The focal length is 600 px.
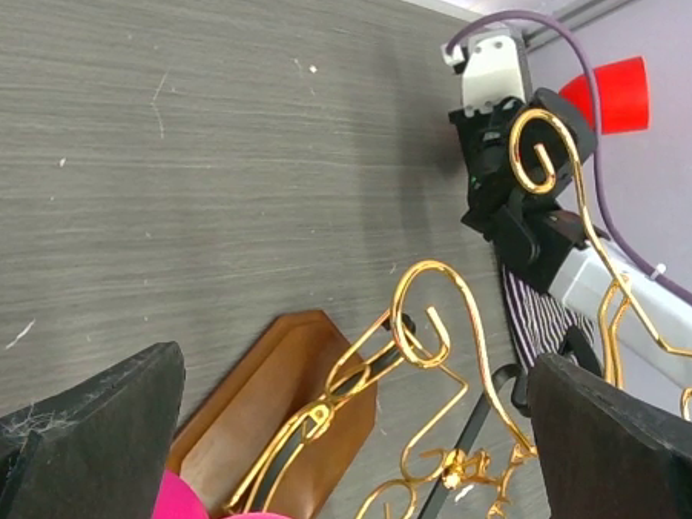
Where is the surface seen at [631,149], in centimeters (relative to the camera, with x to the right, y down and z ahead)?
(38.4, -14.7, 80.3)

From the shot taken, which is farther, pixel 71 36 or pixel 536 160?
pixel 536 160

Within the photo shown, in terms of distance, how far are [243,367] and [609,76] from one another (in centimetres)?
53.2

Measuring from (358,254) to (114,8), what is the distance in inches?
11.43

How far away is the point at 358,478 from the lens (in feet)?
1.762

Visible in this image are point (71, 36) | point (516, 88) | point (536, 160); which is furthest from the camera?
point (516, 88)

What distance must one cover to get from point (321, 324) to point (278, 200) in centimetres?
11.6

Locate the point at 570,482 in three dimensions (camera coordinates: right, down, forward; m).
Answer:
(0.044, 0.044, 0.115)

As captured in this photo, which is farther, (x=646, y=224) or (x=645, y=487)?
(x=646, y=224)

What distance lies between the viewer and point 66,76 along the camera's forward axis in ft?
1.449

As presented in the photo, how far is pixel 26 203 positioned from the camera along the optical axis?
1.341 feet

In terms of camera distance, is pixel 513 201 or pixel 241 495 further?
pixel 513 201

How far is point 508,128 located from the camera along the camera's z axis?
55.3 centimetres

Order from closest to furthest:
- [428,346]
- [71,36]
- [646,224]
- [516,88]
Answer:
[71,36]
[516,88]
[428,346]
[646,224]

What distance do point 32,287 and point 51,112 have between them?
0.125 metres

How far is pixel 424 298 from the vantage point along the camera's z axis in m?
0.634

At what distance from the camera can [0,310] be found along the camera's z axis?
386mm

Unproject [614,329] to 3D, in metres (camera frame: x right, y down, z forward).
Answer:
(0.208, 0.054, 0.457)

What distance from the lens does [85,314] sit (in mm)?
419

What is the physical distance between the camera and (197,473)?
0.442m

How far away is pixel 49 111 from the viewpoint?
1.410 feet

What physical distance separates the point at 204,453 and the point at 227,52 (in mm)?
336

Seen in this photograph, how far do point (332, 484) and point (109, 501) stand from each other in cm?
43.1
